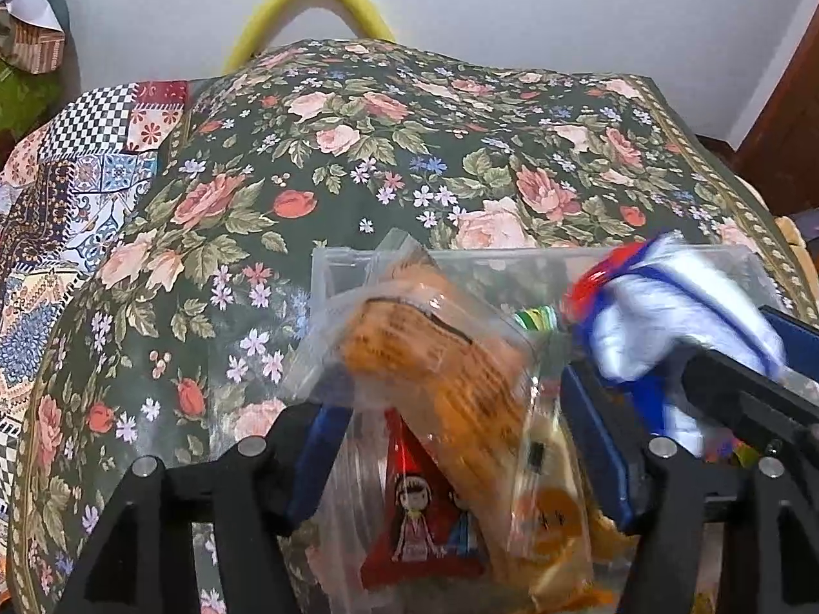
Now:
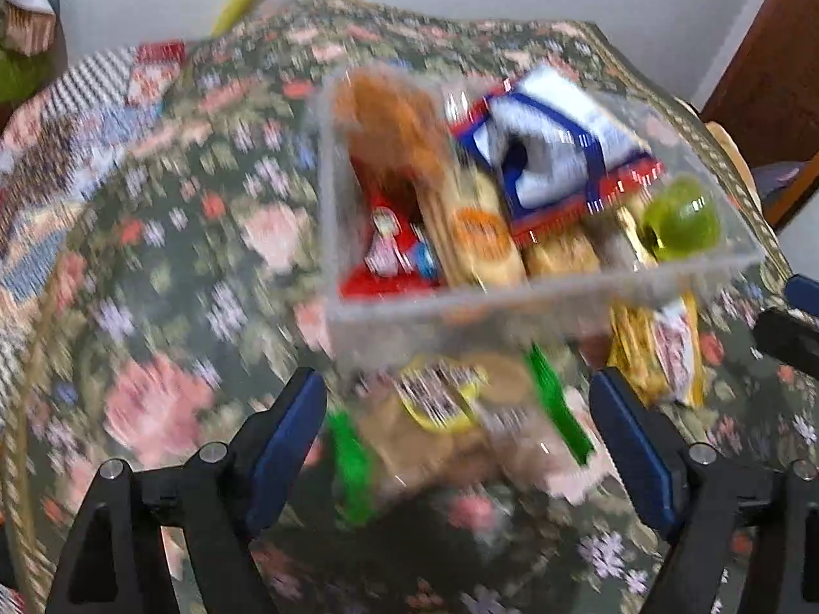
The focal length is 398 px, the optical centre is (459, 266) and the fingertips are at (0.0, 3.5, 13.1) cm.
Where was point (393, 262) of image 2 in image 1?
[423, 550]
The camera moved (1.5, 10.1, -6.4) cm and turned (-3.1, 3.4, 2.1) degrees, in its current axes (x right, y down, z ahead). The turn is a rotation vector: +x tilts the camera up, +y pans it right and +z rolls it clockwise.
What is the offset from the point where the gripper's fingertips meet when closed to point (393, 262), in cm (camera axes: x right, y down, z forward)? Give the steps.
In image 1: (423, 550)
Lens distortion: too large to triangulate
Estimated depth ~ 18.6 cm
Right of the camera = (x - centre x) * depth / focal length = (393 - 459) * 18.6 / 398 = -3.1 cm
Down from the camera = (y - centre y) * depth / focal length = (262 - 266) * 18.6 / 398 = -0.2 cm
From the fingertips = (right, down, depth) - fingertips = (-3.1, -0.2, 18.6) - (0.0, 3.5, 13.1) = (-3.1, -3.7, 5.5) cm
Is that point where the fingertips would close? no
